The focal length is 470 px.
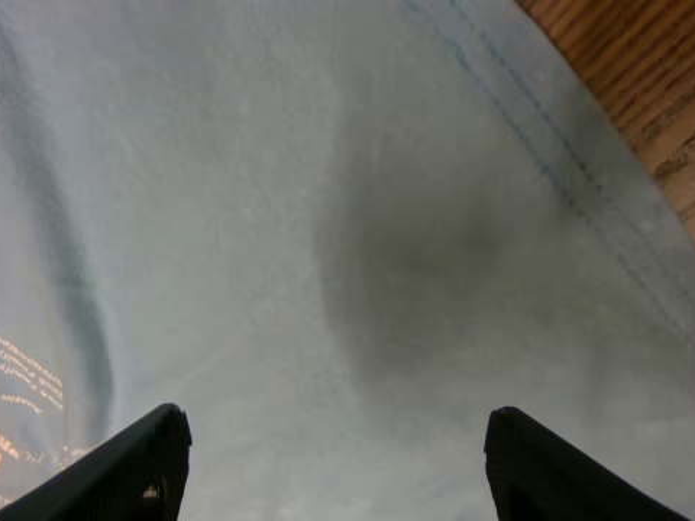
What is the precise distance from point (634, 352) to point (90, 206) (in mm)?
174

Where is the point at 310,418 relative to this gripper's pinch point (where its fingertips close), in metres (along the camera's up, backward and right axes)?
(-0.026, -0.083, -0.012)

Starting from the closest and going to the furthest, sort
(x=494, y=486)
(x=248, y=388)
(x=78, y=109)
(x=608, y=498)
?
1. (x=608, y=498)
2. (x=494, y=486)
3. (x=78, y=109)
4. (x=248, y=388)

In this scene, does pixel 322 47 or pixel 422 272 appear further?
pixel 422 272

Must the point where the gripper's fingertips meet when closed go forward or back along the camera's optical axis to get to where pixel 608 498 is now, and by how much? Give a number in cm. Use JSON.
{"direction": "back", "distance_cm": 3.6}

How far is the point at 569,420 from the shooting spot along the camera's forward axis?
0.143 meters

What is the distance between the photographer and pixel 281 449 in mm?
192

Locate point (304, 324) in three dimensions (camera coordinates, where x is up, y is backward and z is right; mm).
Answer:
(-21, -156, -14)

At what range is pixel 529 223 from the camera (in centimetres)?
11.8

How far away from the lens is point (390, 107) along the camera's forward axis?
115 millimetres

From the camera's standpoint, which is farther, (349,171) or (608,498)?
(349,171)

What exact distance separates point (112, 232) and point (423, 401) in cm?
12.2

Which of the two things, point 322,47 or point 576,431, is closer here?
point 322,47

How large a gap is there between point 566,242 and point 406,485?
11.4 cm

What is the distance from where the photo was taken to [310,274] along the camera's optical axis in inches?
5.74

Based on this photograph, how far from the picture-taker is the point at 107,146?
0.145 metres

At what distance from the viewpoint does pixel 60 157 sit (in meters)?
0.153

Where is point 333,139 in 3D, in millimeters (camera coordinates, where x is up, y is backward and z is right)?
(32, -123, -4)

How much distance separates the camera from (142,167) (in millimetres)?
145

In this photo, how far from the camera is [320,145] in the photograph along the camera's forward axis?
0.125 m

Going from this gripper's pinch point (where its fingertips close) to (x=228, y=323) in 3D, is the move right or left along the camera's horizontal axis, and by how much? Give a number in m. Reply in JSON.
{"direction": "left", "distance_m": 0.040}

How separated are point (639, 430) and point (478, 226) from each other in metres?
0.079

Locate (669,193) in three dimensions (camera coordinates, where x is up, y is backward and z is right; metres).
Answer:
(0.015, -0.106, 0.072)

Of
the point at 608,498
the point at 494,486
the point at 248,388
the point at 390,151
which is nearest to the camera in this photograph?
the point at 608,498

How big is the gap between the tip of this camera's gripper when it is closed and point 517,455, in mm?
35

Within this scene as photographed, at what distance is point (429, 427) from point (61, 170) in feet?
0.501

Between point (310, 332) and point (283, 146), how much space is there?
0.062 metres
